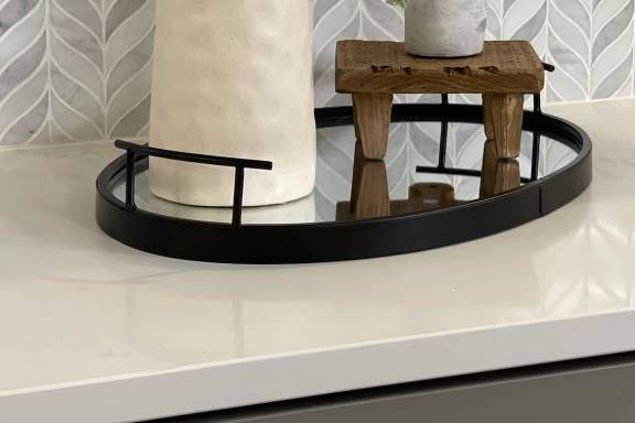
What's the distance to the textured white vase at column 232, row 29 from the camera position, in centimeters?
139.8
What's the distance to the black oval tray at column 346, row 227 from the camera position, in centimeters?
133.5
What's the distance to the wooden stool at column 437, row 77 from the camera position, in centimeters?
152.1
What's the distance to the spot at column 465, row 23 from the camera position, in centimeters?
155.1
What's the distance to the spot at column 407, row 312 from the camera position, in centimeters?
124.9
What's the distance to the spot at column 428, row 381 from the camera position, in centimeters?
123.4
